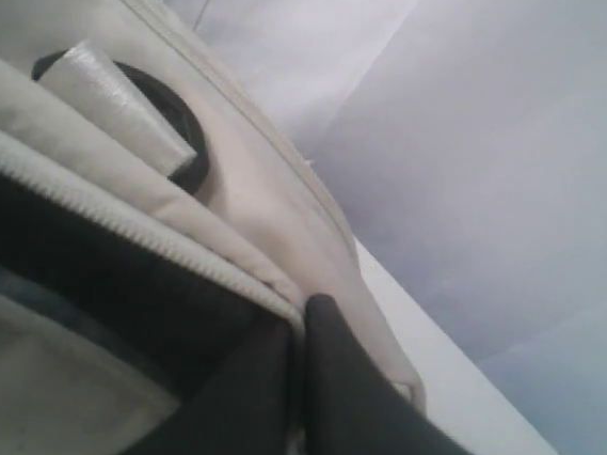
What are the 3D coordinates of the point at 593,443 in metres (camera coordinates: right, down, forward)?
(0.220, 0.163, 0.414)

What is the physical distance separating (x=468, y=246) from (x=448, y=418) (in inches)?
5.40

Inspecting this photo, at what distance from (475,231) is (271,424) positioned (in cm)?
37.4

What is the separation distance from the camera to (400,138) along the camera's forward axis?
1.400ft

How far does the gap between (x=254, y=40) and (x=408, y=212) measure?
0.703ft

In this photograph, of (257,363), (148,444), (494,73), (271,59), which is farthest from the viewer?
(271,59)

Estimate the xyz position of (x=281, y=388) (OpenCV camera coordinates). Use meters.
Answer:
(-0.003, 0.024, 0.082)

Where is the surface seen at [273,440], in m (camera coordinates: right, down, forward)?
(-0.004, 0.026, 0.067)

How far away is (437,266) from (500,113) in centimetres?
14.0

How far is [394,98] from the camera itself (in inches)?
16.40

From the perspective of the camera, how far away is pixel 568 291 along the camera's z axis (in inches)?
15.15

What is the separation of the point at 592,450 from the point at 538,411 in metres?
0.044

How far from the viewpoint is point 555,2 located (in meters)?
0.318

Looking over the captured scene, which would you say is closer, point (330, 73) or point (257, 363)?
point (257, 363)

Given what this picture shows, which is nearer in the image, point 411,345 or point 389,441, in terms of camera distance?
point 389,441

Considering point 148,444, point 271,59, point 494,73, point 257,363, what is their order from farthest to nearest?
point 271,59
point 494,73
point 257,363
point 148,444

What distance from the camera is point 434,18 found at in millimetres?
372

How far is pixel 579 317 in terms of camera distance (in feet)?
1.268

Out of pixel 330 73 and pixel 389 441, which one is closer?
pixel 389 441

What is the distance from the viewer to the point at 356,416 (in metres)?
0.074

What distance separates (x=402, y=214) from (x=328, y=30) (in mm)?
167

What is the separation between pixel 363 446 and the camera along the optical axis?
6.6cm

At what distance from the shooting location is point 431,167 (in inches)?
16.49
